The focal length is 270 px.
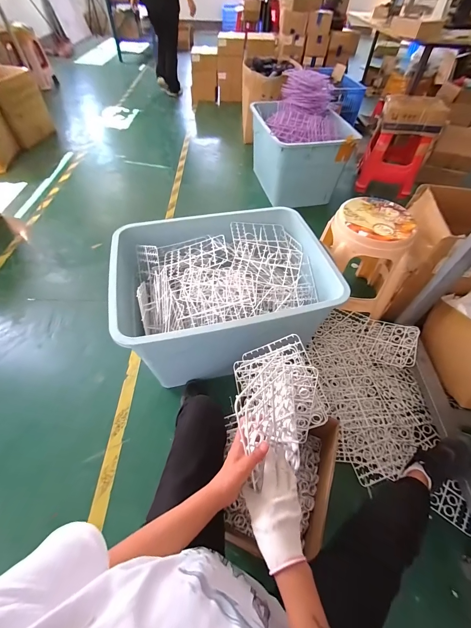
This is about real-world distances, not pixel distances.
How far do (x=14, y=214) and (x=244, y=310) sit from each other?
1947 millimetres

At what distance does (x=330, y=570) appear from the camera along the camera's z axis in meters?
0.518

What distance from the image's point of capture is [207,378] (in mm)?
1142

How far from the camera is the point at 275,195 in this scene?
1.945 m

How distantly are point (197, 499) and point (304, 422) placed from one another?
0.399 m

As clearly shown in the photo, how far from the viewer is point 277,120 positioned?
1769mm

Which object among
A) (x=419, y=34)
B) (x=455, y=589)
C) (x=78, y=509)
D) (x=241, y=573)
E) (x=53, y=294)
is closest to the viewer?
(x=241, y=573)

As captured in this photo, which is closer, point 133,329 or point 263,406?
point 263,406

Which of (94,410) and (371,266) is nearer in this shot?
(94,410)

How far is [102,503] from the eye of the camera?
0.832 metres

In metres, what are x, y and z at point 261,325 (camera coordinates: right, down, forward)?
(0.122, 0.054, 1.266)

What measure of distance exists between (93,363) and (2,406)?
35.1 cm

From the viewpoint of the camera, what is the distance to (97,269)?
153.6 cm

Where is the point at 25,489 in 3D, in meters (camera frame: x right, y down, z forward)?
(-0.791, 0.663, 1.008)

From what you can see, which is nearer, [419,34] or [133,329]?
[133,329]

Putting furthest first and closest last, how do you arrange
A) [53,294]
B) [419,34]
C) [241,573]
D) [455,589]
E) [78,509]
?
[419,34] → [53,294] → [78,509] → [455,589] → [241,573]

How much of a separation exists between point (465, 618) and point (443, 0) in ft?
9.724

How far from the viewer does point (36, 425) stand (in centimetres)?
108.9

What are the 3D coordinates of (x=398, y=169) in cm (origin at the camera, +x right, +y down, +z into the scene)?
(124.1, -109.5, 202.8)

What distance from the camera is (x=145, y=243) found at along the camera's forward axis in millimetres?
1030

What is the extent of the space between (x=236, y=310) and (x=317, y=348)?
0.501 m

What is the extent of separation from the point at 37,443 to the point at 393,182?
107.60 inches

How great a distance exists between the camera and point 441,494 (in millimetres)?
862
